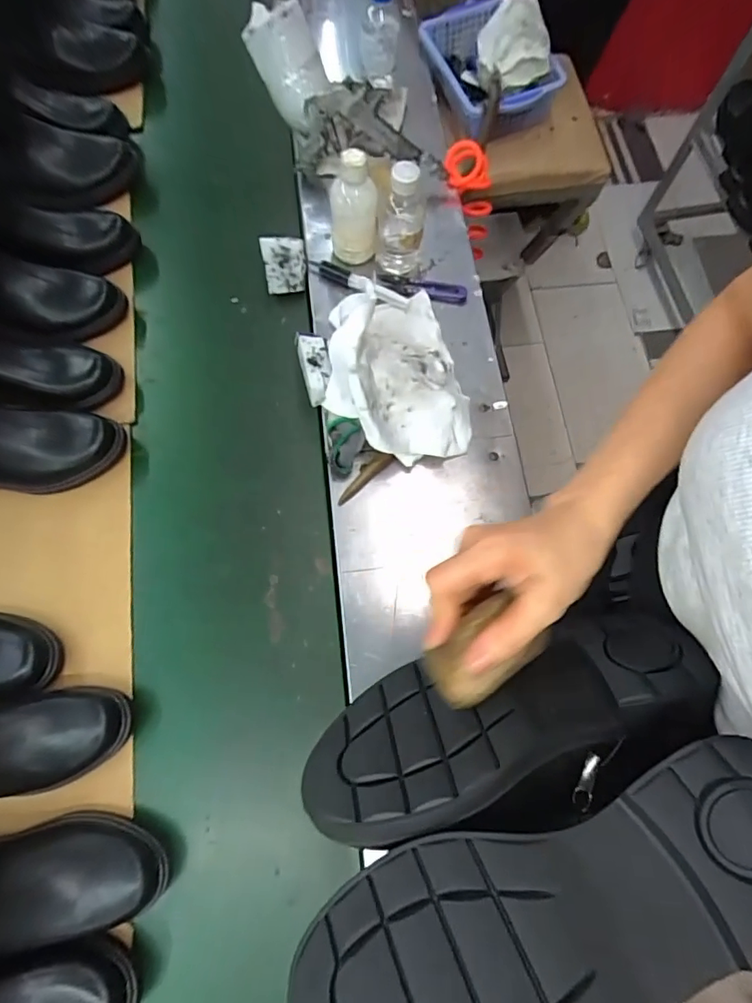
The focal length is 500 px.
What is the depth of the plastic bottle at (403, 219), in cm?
61.5
